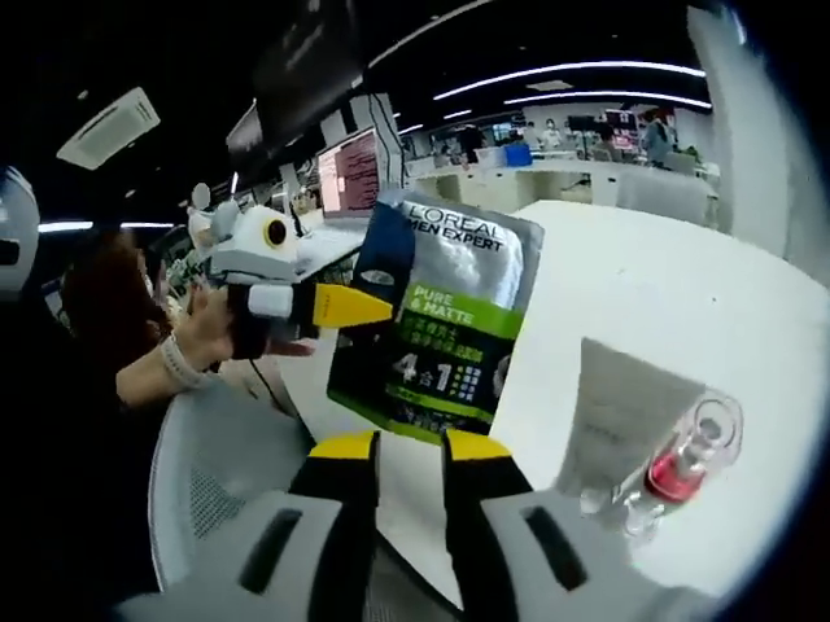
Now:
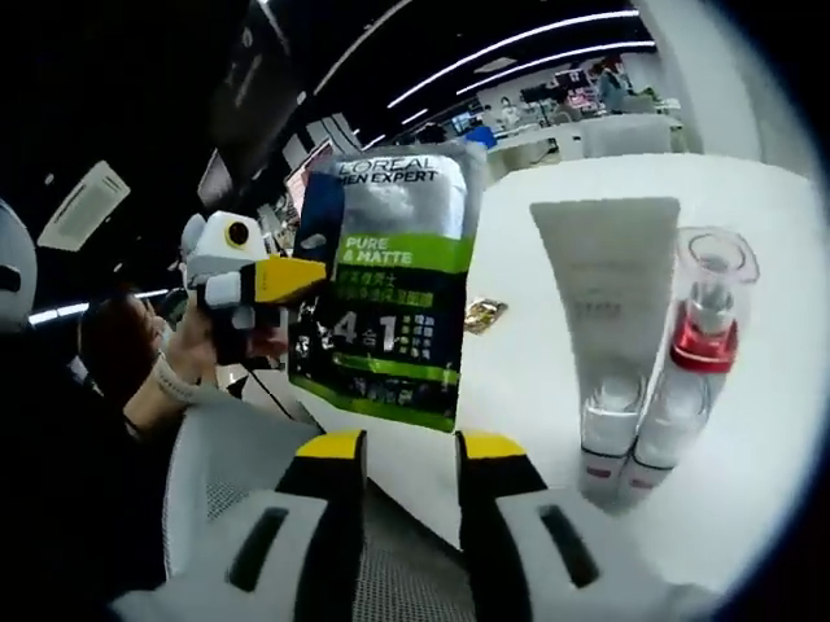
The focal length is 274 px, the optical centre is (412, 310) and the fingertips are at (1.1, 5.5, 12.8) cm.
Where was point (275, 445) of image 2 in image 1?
[263, 436]
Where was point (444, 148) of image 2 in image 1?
[510, 222]
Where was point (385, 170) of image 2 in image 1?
[456, 227]
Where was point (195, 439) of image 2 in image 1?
[186, 425]
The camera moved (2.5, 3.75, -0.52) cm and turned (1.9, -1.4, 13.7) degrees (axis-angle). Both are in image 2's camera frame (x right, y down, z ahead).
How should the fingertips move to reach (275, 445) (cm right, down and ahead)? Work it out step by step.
In image 1: (263, 436)
Lens distortion: too large to triangulate
Depth by eye ≈ 25.6 cm
Right of the camera ≈ -15.5 cm
Down from the camera ≈ 15.3 cm
Offset = (right, down, depth) − fingertips = (-15.5, 15.3, 25.6) − (1.1, 5.5, 12.8) = (-16.6, 9.8, 12.8) cm
Would the fingertips close on that exact spot? no
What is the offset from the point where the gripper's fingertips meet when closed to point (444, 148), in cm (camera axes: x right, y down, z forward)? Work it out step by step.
In image 1: (510, 222)
Lens distortion: too large to triangulate
Depth by eye ≈ 13.6 cm
Right of the camera ≈ 1.8 cm
Down from the camera ≈ -9.3 cm
Offset = (right, down, depth) − fingertips = (1.8, -9.3, 13.6) − (1.1, 5.5, 12.8) = (0.7, -14.8, 0.8) cm
Would the fingertips close on that exact spot? no
